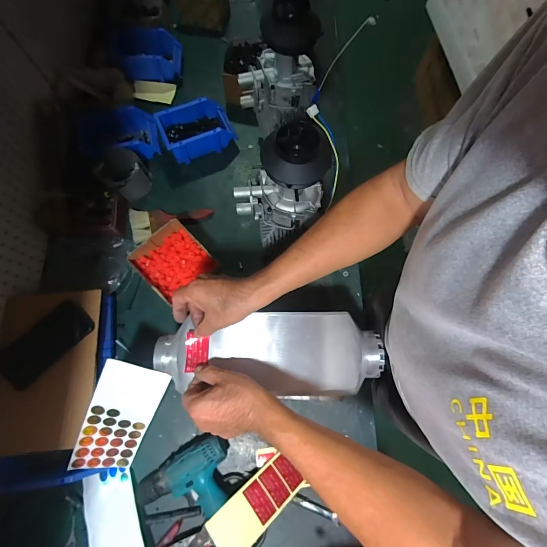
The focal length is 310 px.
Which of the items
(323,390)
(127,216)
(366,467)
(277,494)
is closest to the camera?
(366,467)

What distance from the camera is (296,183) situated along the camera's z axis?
456 mm

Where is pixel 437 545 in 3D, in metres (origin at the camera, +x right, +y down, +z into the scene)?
(0.140, 0.232, 0.264)

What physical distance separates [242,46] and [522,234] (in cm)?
94.6

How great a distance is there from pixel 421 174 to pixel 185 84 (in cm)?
87.4

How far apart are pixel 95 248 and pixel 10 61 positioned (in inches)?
16.59

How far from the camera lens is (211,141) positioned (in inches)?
31.55

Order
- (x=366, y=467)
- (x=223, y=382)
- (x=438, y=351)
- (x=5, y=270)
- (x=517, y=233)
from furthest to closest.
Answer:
(x=5, y=270), (x=223, y=382), (x=366, y=467), (x=438, y=351), (x=517, y=233)

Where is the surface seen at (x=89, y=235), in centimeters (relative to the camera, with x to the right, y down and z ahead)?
(-43.9, -9.0, 74.0)

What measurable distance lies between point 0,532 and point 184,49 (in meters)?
1.27

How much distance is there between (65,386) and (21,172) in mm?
459

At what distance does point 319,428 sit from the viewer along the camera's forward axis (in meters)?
0.37

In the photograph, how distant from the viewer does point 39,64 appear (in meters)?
0.76

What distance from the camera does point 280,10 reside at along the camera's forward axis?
534 mm

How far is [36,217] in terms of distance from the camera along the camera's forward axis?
0.71 m

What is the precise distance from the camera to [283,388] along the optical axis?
1.583ft

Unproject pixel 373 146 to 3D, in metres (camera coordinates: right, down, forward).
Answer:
(0.548, -0.696, 1.699)

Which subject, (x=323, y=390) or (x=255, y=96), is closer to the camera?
(x=323, y=390)

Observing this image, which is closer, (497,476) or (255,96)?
(497,476)

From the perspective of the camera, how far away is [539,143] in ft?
0.61

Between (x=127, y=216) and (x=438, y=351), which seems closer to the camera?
(x=438, y=351)

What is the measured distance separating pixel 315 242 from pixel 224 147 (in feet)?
1.80

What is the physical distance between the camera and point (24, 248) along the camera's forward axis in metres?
0.69
